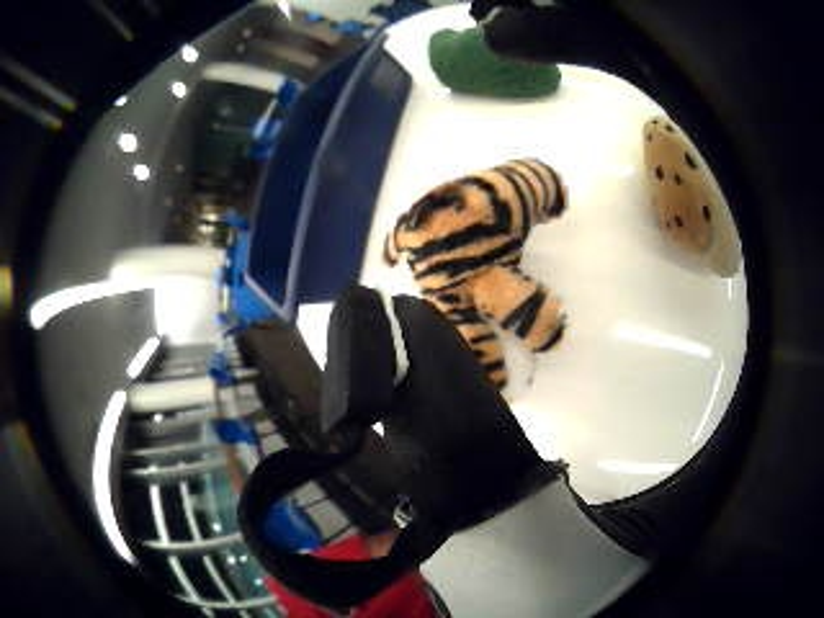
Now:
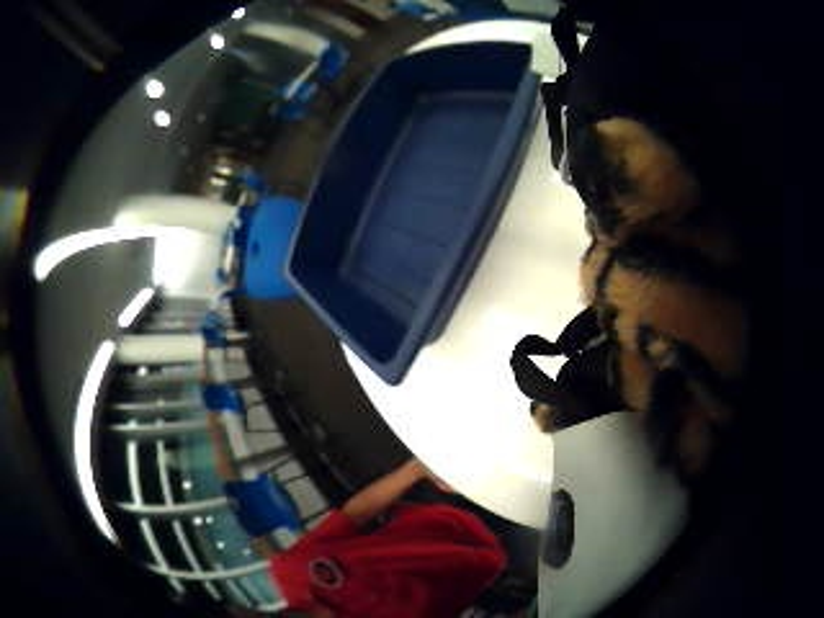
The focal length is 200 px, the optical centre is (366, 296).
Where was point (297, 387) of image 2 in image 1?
[308, 412]
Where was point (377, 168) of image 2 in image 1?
[306, 179]
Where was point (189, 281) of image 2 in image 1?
[193, 329]
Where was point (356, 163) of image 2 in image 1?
[288, 179]
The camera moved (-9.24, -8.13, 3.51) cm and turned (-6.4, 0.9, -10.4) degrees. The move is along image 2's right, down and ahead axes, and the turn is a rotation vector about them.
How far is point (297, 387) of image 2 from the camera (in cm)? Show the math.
Same point in image 1: (308, 412)
Lens distortion: too large to triangulate
Depth by eye ≈ 180.9 cm
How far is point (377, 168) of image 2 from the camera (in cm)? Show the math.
Same point in image 1: (306, 179)
Lens distortion: too large to triangulate
Depth by eye ≈ 28.3 cm
